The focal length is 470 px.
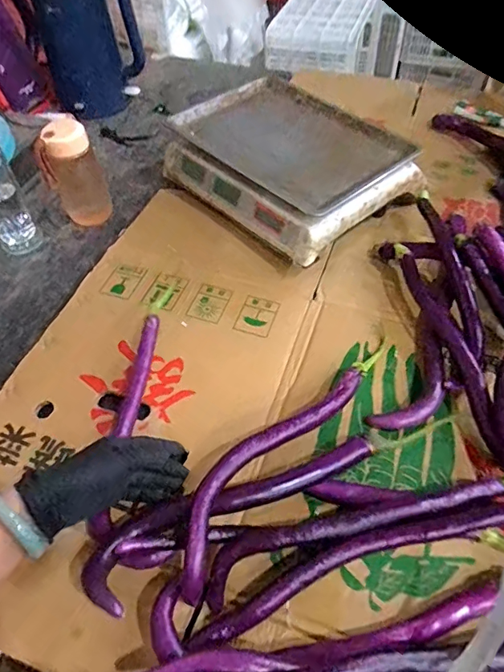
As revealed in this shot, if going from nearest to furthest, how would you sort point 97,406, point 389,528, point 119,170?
point 389,528 < point 97,406 < point 119,170

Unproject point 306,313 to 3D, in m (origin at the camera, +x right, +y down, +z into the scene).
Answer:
(0.075, -0.030, 0.643)

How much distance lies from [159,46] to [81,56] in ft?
0.828

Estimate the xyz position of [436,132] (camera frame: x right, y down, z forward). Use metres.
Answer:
(0.355, -0.390, 0.907)

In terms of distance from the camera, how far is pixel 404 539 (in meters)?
0.434

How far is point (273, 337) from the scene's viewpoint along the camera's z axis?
0.624 metres

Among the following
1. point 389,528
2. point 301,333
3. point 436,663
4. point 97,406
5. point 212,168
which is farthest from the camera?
point 212,168

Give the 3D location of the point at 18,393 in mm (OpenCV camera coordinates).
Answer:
(-289, 71, 585)

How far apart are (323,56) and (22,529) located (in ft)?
5.270

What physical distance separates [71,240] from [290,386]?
17.58 inches

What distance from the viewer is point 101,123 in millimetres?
954

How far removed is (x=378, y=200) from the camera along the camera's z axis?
0.681 metres

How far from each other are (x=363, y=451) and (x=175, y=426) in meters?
0.213

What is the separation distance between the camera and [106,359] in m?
0.608

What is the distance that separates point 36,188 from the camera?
2.725 feet

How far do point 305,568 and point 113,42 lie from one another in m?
1.010

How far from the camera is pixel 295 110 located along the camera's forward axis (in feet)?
2.498

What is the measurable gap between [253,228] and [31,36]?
0.653m

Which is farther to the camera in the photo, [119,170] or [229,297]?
[119,170]

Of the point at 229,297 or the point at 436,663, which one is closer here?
the point at 436,663

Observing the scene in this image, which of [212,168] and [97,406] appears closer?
[97,406]

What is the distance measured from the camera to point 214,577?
44.0 cm

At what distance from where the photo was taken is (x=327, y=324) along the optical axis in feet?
2.075
